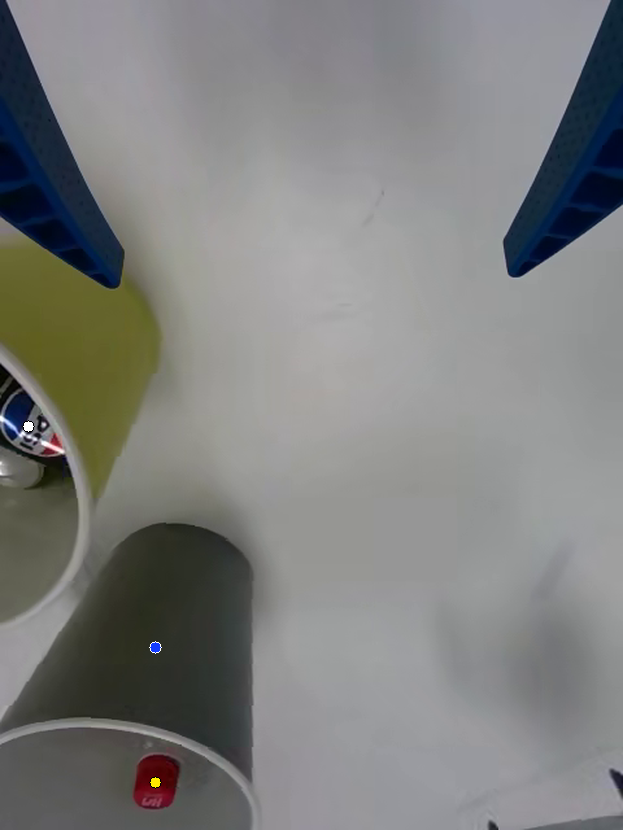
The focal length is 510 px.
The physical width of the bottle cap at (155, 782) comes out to 1.3 inches.
